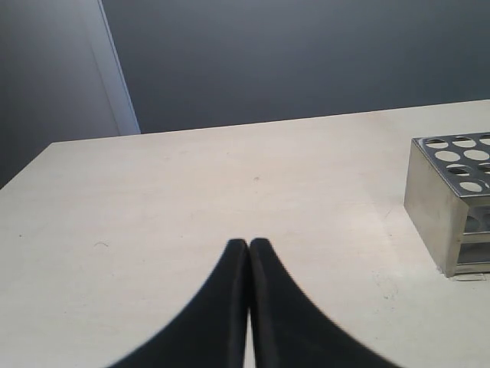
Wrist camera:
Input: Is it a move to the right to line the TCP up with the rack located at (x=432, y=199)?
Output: yes
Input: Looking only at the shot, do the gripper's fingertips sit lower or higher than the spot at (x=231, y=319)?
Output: higher
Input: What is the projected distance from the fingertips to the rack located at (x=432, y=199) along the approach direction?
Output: 227 mm
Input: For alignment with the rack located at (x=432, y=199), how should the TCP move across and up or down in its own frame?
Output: 178 mm right; 84 mm down
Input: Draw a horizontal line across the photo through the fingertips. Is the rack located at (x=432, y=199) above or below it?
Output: above
